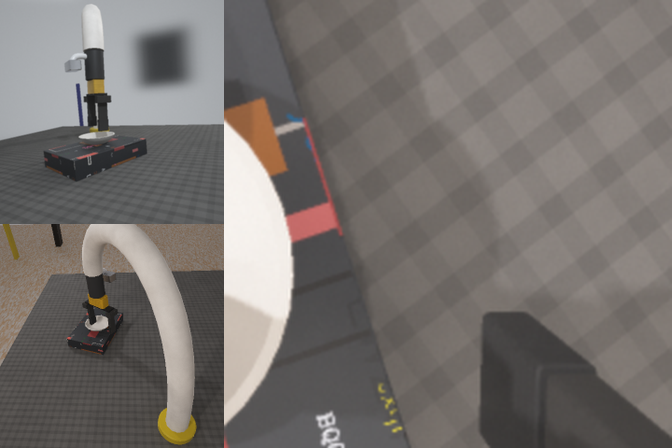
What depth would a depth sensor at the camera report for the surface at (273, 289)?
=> Depth: 158 millimeters.
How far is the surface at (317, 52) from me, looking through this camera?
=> Somewhere near 208 millimeters.
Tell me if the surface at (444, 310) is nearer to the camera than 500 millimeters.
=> yes
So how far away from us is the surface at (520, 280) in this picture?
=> The depth is 239 millimeters.
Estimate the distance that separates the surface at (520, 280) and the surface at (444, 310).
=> It comes to 25 millimeters.
